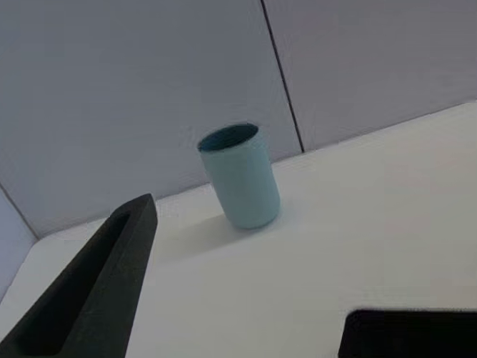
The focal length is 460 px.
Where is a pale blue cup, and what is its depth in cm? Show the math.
Location: (240, 174)
Edge pixels: (224, 127), (261, 227)
Apparent span = sqrt((261 - 224)**2 + (227 - 127)**2) = 107 px
Physical span ~ 12.4 cm
Distance = focal length * physical span / apparent span = 460 * 12.4 / 107 = 53.3 cm
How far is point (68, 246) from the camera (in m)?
0.634
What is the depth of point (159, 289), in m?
0.496
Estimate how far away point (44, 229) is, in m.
0.677
